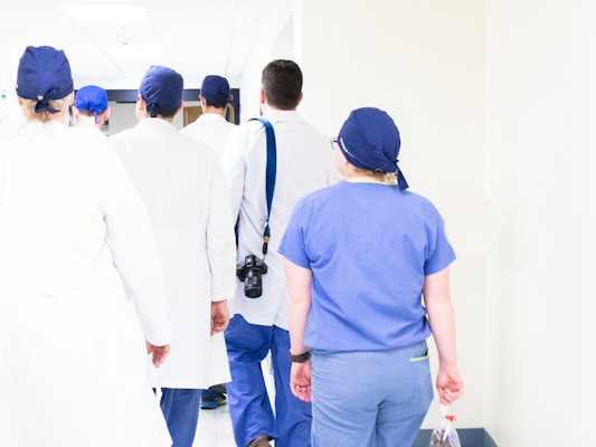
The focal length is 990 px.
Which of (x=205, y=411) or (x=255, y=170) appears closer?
(x=255, y=170)

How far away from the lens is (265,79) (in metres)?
3.64

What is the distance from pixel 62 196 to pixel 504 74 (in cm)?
199

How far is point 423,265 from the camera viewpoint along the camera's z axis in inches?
101

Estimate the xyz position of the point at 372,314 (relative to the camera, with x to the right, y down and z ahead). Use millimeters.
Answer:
(183, 226, 2497)

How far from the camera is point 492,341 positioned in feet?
12.9

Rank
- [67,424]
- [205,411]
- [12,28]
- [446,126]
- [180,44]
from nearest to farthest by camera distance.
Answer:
[67,424] → [446,126] → [205,411] → [12,28] → [180,44]

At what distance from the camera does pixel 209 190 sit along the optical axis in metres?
3.32

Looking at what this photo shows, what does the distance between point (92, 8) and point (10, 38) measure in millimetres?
1736

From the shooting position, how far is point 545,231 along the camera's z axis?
10.7 ft

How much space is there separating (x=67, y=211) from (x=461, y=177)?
2019 millimetres

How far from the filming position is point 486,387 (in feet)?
13.1

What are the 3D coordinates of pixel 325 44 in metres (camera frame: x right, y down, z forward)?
(0.11, -0.71, 3.95)

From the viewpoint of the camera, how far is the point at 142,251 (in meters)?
2.43

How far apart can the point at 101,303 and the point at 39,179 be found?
1.08 ft

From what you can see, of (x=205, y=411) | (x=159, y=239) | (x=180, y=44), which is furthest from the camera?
(x=180, y=44)

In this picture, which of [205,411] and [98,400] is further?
[205,411]

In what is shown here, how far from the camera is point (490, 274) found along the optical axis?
393 centimetres

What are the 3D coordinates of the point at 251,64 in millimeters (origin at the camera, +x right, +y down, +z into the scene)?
(-495, -1668, 10403)

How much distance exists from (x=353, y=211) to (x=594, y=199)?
2.40 feet

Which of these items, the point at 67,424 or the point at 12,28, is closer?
the point at 67,424

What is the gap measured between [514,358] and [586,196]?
3.19ft

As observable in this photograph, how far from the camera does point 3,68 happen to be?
886 centimetres
